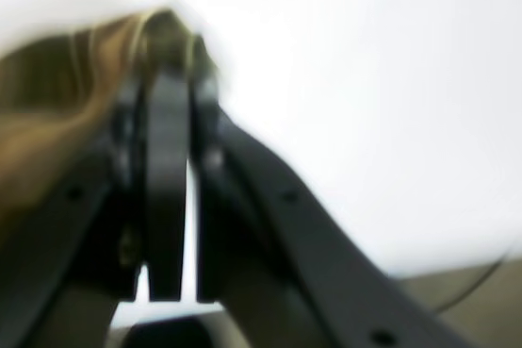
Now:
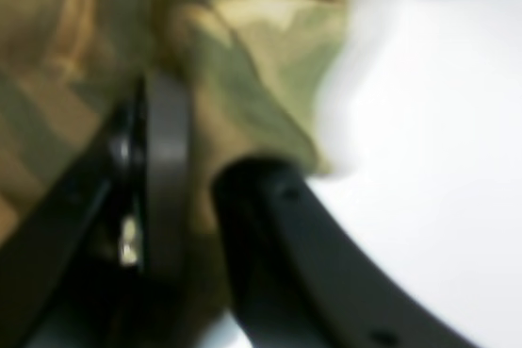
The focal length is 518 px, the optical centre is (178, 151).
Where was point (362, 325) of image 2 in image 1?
on the gripper
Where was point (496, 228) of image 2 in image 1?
out of view
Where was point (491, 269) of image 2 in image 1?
out of view
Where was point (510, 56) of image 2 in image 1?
out of view
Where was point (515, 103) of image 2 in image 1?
out of view
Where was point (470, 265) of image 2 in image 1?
out of view
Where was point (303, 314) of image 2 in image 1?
on the gripper
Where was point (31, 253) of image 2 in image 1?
on the gripper
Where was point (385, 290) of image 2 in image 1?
on the gripper
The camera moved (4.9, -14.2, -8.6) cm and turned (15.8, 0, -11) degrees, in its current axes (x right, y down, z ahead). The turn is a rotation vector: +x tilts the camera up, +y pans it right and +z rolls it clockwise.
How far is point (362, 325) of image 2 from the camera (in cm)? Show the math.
Same point in image 1: it moves with the camera, so can't triangulate
Estimated depth ≈ 5.8 cm
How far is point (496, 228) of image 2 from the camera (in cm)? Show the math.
Same point in image 1: out of view, so can't triangulate
Estimated depth ≈ 35.0 cm
